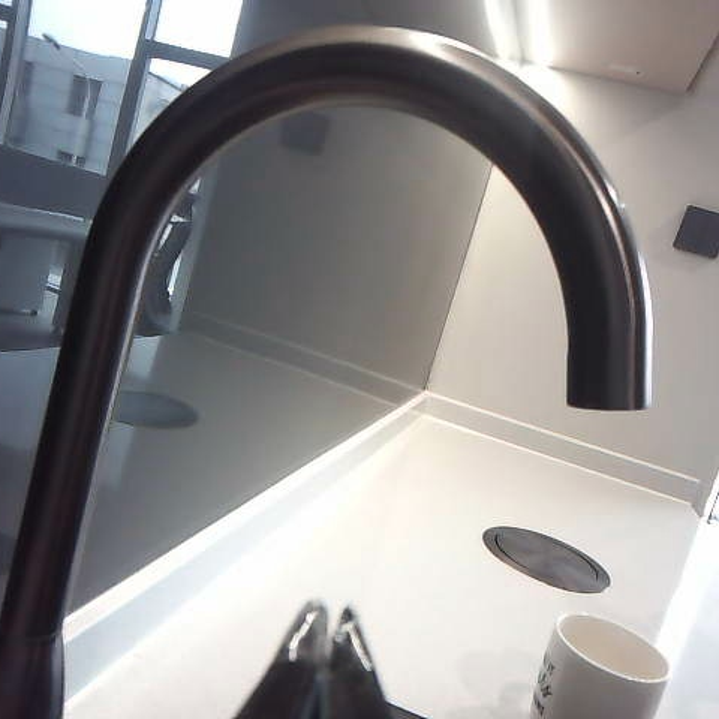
How much must you move, and which ways, to put your fingers on the faucet?
[A] right by 0.016 meters, then down by 0.055 meters, then forward by 0.153 meters
[B] right by 0.016 meters, then up by 0.055 meters, then forward by 0.153 meters
Answer: [B]
How much must you move, and which ways, to put your fingers on the white mug?
[A] left by 0.149 meters, then down by 0.340 meters, then forward by 0.247 meters
[B] left by 0.149 meters, then up by 0.340 meters, then forward by 0.247 meters
[C] right by 0.149 meters, then down by 0.340 meters, then forward by 0.247 meters
[D] right by 0.149 meters, then up by 0.340 meters, then forward by 0.247 meters
Answer: [C]
